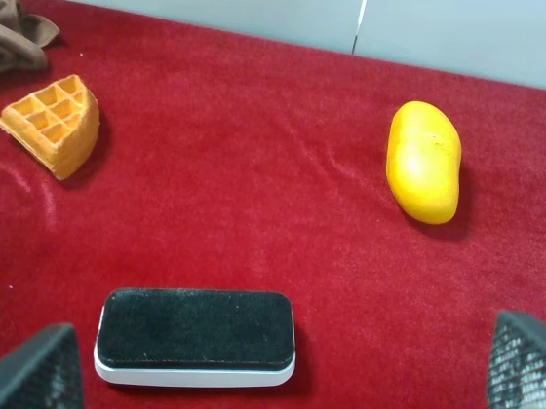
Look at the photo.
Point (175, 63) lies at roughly 0.617 metres from the camera.
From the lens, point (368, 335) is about 0.430 metres away.
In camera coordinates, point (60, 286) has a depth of 0.431 metres.
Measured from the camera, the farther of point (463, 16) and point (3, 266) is point (463, 16).
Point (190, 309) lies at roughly 0.392 metres from the camera.
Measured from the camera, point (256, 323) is 0.391 metres away.
